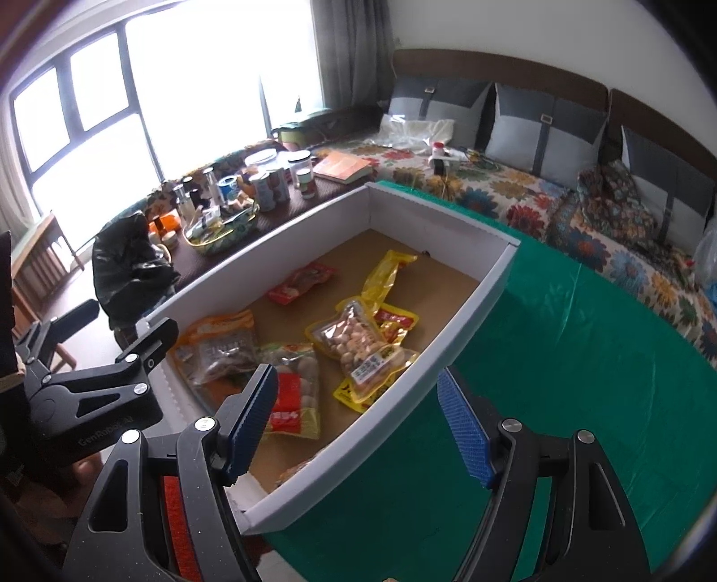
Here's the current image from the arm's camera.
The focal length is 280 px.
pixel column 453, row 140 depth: 109.3 cm
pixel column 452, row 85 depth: 101.3 cm
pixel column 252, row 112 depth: 236.3 cm
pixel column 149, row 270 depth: 48.7 cm
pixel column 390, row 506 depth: 22.2 cm
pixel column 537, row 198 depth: 77.9 cm
